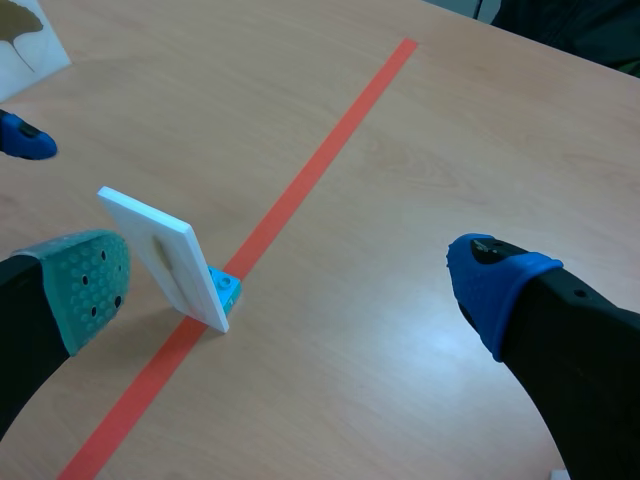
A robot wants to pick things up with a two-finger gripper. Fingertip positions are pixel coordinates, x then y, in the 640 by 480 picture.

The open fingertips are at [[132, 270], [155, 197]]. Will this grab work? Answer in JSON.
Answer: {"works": true}

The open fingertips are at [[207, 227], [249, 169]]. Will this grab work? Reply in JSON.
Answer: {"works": false, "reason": "misses"}

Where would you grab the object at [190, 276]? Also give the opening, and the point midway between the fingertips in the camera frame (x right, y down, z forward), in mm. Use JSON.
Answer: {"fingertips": [[155, 292], [162, 192]], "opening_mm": 64, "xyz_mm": [-93, 1, 217]}

